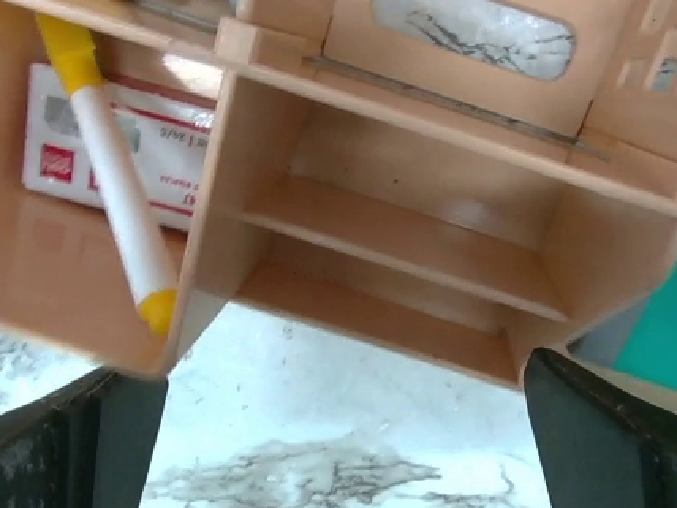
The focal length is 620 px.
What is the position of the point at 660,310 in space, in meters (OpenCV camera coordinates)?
(0.079, 0.014, 0.147)

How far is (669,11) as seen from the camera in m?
0.146

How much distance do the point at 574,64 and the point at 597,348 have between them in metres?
0.083

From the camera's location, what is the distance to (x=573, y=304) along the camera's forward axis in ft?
0.472

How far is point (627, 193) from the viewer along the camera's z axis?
0.338ft

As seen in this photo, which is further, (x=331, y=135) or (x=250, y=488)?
(x=250, y=488)

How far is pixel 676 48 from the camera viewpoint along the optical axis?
13.9 cm

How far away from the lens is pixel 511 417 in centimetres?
21.2

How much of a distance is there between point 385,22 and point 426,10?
0.040 ft

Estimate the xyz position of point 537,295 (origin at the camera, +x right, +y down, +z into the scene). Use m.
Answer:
(0.048, 0.010, 0.149)

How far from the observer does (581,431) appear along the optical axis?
4.19 inches

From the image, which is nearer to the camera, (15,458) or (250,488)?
(15,458)

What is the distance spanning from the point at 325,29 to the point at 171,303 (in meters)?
0.094

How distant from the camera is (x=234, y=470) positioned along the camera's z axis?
0.764ft

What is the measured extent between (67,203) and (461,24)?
130 mm

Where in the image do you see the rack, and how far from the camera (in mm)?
(378, 200), 192 mm

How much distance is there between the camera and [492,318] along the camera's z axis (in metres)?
0.191

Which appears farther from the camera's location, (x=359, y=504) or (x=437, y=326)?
(x=359, y=504)
